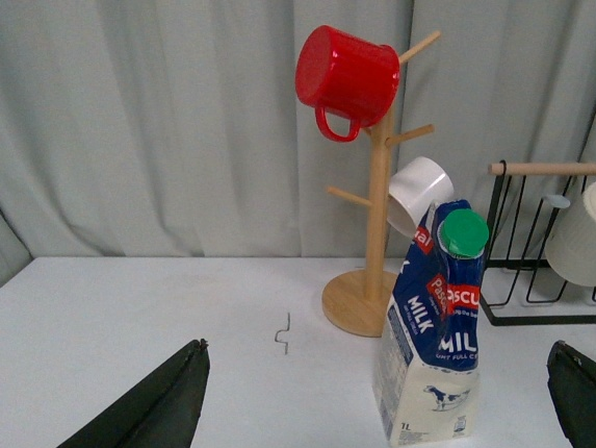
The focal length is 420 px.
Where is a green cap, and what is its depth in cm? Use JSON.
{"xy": [463, 229], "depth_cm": 26.4}
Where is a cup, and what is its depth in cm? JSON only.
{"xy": [347, 75], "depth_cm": 32.8}
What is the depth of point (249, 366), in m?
0.43
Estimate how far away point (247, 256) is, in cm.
61.5
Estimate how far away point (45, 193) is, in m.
0.53
